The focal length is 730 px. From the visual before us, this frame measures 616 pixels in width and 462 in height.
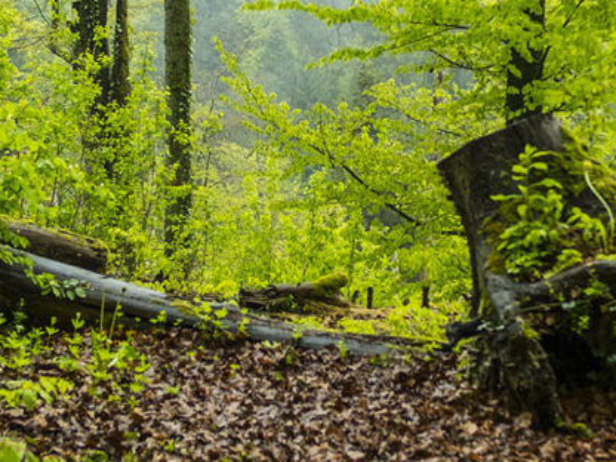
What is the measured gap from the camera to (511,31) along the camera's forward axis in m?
5.73

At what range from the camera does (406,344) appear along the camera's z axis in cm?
608

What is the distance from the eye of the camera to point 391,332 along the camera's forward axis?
6618 millimetres

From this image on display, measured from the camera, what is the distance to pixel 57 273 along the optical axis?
600cm

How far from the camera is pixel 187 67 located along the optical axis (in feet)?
34.1

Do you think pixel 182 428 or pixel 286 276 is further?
pixel 286 276

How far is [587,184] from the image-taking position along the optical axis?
532cm

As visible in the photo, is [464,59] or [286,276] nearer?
[464,59]

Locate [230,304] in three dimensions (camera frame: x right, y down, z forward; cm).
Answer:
(-65, 61, 656)

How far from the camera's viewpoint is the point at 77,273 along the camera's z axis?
6134mm

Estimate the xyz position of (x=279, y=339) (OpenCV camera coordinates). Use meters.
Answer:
(-0.21, 0.87, 6.17)

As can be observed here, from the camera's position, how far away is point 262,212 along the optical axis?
37.5 feet

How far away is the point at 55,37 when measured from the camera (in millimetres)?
10387

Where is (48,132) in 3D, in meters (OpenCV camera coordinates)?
(-2.22, -0.88, 6.52)

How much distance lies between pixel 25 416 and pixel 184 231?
5547 millimetres

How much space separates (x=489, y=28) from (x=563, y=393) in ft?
9.66

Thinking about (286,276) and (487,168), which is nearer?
(487,168)

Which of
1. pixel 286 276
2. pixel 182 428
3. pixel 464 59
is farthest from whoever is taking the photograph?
pixel 286 276

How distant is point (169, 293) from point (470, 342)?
8.63ft

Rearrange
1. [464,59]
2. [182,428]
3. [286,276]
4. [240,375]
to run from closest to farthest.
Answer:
[182,428]
[240,375]
[464,59]
[286,276]

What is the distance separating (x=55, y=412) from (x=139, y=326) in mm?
1801

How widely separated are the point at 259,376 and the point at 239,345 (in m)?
0.62

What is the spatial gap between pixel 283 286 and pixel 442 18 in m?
3.05
